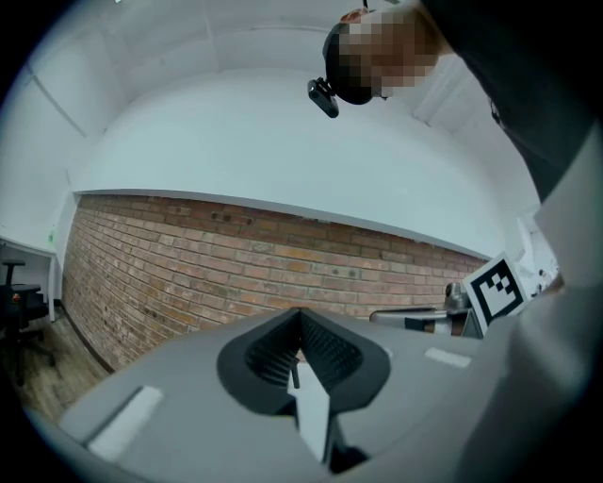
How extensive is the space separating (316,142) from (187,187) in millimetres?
650

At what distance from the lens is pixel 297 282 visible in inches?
24.02

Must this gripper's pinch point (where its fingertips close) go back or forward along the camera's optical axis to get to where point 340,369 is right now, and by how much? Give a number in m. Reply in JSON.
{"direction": "back", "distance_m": 0.049}

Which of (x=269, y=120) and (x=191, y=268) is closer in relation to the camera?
(x=191, y=268)

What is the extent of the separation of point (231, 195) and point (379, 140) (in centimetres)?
90.4

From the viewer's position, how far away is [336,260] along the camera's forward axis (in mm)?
649

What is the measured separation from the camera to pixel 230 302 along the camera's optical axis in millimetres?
560

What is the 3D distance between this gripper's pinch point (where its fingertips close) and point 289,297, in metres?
0.52

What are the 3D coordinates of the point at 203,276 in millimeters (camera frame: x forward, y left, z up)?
(572, 439, -167)

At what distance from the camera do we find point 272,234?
65.1 cm

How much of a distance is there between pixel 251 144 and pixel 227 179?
22.4 centimetres

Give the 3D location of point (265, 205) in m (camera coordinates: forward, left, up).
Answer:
(0.577, 0.144, 0.148)

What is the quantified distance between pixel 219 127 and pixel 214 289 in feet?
2.81

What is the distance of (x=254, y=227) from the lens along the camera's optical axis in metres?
0.65

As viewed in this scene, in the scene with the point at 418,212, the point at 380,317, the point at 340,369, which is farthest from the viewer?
the point at 418,212

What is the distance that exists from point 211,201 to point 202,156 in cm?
24.1

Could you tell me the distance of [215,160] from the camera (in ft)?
1.83

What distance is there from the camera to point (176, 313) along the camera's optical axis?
0.51 m

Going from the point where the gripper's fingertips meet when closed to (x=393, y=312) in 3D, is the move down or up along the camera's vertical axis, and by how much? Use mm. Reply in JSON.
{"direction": "down", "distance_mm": 39}

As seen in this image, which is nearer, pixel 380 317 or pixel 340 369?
pixel 340 369

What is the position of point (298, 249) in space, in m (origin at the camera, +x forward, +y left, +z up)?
(0.646, 0.007, -0.041)

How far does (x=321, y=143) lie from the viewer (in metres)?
0.64

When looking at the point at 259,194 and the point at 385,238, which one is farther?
the point at 385,238

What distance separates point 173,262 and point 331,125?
1125mm

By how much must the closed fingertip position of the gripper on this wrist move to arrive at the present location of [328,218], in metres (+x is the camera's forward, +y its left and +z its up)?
(0.503, -0.117, 0.151)

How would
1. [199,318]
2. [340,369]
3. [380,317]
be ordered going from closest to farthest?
1. [340,369]
2. [380,317]
3. [199,318]

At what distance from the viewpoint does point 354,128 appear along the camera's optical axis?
70.4cm
